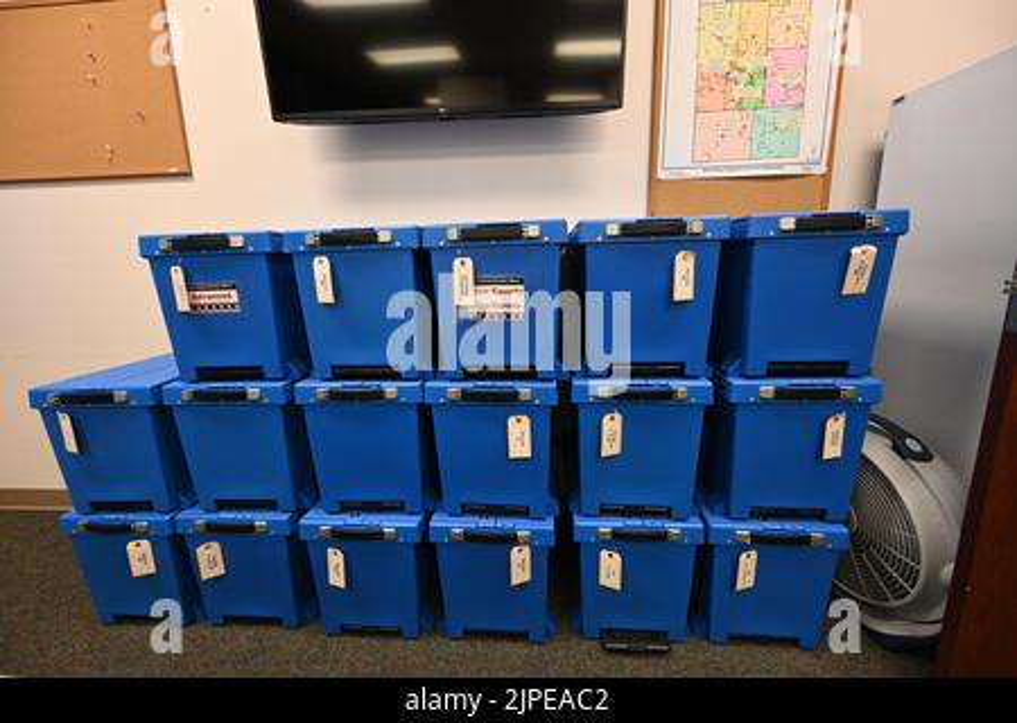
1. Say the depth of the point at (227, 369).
Close to 4.7 feet.
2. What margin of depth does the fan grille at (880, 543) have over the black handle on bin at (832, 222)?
0.7 feet.
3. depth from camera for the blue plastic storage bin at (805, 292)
About 4.1 feet.
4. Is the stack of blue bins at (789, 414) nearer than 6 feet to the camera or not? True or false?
True.
